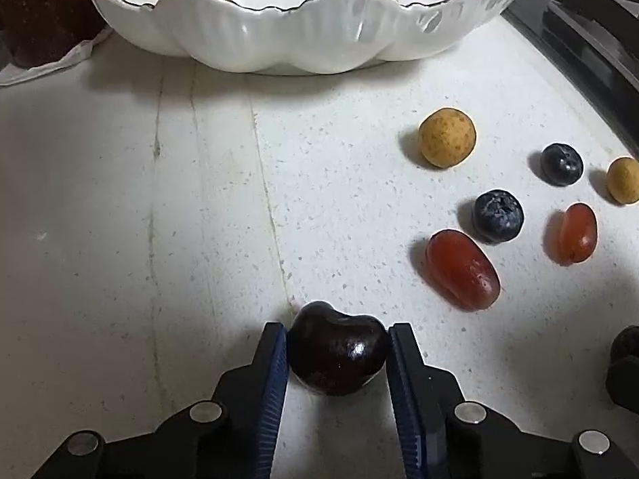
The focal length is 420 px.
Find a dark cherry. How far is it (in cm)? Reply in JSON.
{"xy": [337, 353], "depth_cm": 11.1}
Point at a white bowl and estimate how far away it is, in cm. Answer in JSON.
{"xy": [313, 39], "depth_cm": 15.8}
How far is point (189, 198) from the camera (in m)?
0.167
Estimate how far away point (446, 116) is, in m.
0.167
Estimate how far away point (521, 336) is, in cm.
13.7
